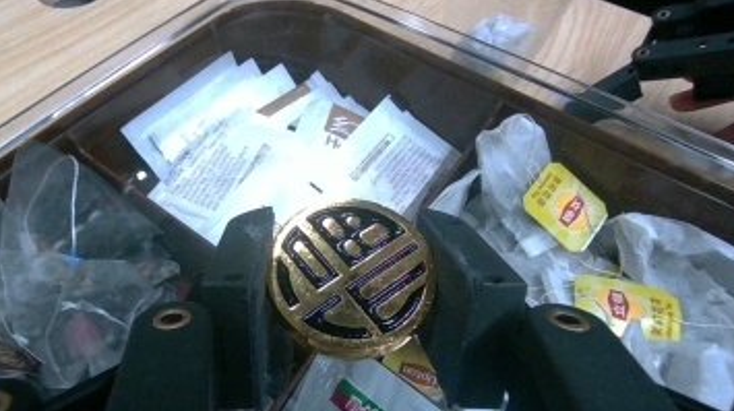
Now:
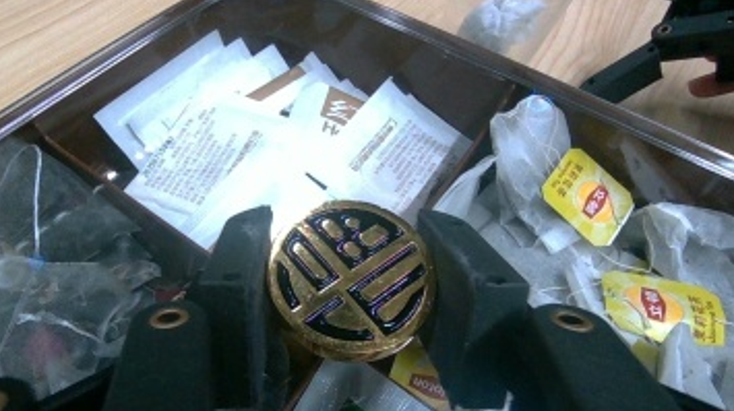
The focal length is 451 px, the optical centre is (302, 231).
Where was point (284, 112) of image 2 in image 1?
[291, 127]
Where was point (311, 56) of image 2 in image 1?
[316, 75]
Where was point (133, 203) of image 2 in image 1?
[156, 207]
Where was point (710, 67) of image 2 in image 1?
[688, 85]
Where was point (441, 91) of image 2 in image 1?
[435, 109]
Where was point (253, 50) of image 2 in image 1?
[263, 69]
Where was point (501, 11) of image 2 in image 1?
[492, 34]
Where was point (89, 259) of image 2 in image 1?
[118, 257]
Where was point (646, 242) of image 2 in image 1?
[617, 249]
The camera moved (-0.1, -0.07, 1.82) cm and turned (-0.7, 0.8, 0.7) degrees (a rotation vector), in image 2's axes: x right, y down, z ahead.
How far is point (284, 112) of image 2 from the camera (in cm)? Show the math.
Match in image 1: (291, 127)
Lens distortion: small
Corrected for the turn = (291, 127) rotated by (0.7, -0.8, -0.7) degrees = (283, 121)
Disparity in y = 121 - 112 = 9 px, too small to triangulate
Depth ≈ 19.0 cm
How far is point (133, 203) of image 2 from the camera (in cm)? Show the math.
Match in image 1: (156, 207)
Lens distortion: small
Corrected for the turn = (156, 207) rotated by (0.7, -0.8, -0.7) degrees = (149, 203)
Disparity in x = 149 - 133 = 16 px
Pixels from centre = 149 - 302 = -153 px
Depth = (focal length · move right - pixels from centre · move ahead) / disparity = (451 · (-0.1) - (-153) · 1.82) / 16 = (-45.1 - (-278.46)) / 16 = 233.36 / 16 = 14.6 cm
